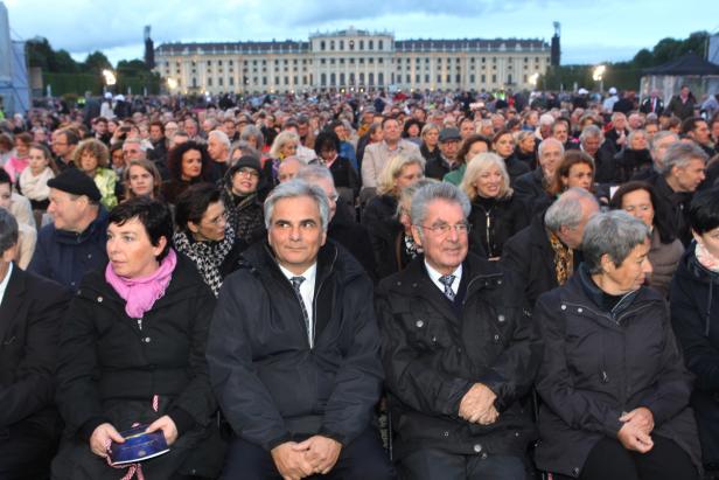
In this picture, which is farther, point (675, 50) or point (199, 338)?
point (675, 50)

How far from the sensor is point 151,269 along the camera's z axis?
3.20m

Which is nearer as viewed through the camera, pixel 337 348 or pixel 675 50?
pixel 337 348

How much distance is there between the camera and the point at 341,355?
310 cm

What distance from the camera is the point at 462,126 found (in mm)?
10625

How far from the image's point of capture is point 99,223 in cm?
409

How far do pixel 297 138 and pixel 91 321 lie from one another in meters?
5.07

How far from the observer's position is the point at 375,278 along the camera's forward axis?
444 cm

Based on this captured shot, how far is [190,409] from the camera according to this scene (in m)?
3.02

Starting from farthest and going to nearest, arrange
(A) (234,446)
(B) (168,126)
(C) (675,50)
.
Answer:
1. (C) (675,50)
2. (B) (168,126)
3. (A) (234,446)

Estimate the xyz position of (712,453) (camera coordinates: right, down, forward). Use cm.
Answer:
(153, 93, 306)

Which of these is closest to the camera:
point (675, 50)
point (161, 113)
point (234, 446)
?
point (234, 446)

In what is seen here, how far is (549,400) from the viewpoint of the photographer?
3066 millimetres

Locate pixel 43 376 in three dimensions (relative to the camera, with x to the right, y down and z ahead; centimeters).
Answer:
(-140, 61, 313)

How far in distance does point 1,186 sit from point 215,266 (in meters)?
2.01

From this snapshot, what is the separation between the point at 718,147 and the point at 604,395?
6537 mm

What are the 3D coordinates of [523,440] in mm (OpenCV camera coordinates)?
(698, 855, 3012)

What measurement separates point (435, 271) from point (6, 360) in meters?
1.94

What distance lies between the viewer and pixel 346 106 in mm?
19203

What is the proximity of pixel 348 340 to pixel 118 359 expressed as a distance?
1.01 metres

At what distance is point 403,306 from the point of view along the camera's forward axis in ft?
10.1

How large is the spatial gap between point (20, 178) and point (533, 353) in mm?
6049

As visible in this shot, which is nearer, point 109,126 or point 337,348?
point 337,348
